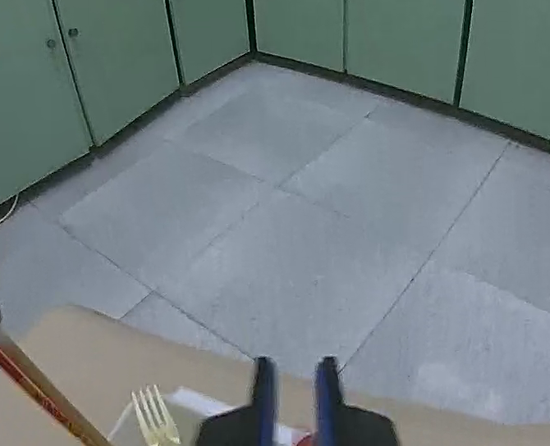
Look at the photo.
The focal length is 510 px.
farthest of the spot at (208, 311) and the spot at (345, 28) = the spot at (345, 28)
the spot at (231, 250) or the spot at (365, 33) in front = the spot at (231, 250)
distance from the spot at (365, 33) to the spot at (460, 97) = 0.42 meters
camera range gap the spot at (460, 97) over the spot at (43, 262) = 0.33 meters
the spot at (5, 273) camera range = 1.30 meters
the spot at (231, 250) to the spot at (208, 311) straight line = 0.21 meters
